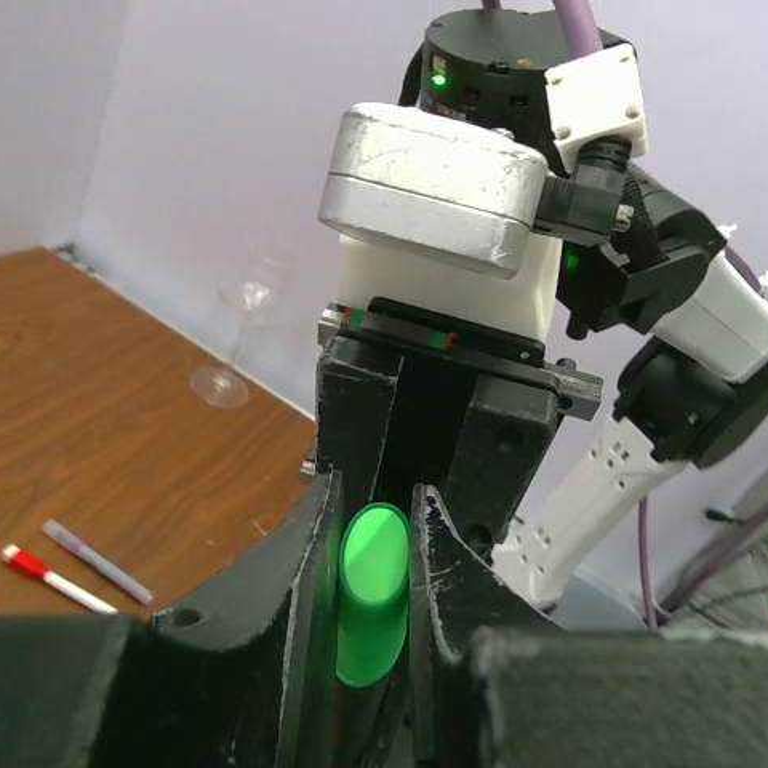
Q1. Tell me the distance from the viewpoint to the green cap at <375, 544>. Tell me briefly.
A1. 4.8 inches, roughly.

